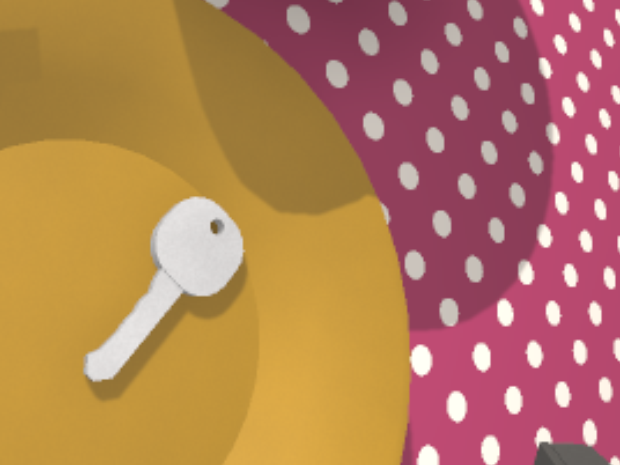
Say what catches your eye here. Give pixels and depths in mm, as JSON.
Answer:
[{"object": "key", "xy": [179, 271], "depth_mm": 127}]

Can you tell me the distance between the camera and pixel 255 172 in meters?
0.141

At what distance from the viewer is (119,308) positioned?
12.0 centimetres

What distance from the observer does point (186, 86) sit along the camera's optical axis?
0.128m

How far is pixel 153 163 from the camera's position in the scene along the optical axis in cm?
13.0

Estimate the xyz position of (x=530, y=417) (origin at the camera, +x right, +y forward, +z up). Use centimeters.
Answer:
(7.5, 21.4, -6.4)

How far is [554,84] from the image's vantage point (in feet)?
0.851

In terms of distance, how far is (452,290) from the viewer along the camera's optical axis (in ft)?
0.650

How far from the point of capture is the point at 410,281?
18.6cm

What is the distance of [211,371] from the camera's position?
133mm
